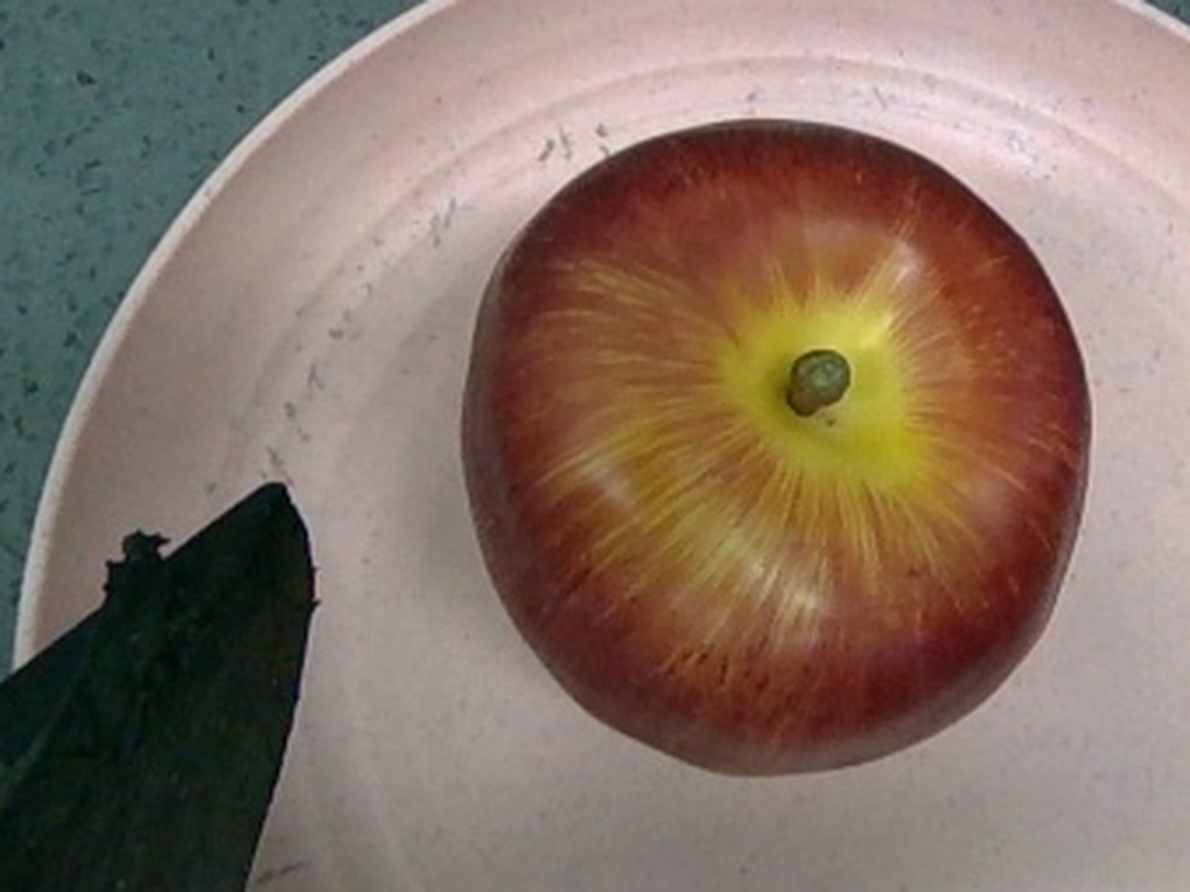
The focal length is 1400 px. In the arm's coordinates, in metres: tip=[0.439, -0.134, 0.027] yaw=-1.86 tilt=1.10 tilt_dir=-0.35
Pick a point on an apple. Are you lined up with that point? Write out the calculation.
Apple: at (775, 400)
Where the gripper would land if lowered straight down: (768, 737)
Error right in the image ≈ -0.002 m
Error up in the image ≈ 0.031 m
Image right, in the arm's axes = (cos(yaw), sin(yaw)) = (cos(-1.86), sin(-1.86)) = (-0.285, -0.958)
Image up, in the arm's axes = (-sin(yaw), cos(yaw)) = (0.958, -0.285)
Move = error right × image right + error up × image up = -0.002 × (-0.285, -0.958) + 0.031 × (0.958, -0.285) = (0.030, -0.007) m
New position = tip + move = (0.439, -0.134) + (0.030, -0.007) = (0.469, -0.141) m
Length of the move = √(0.030² + (-0.007)²) = 0.031 m
Lined up (within 0.02 m)? 0.031 ≥ 0.02, so no
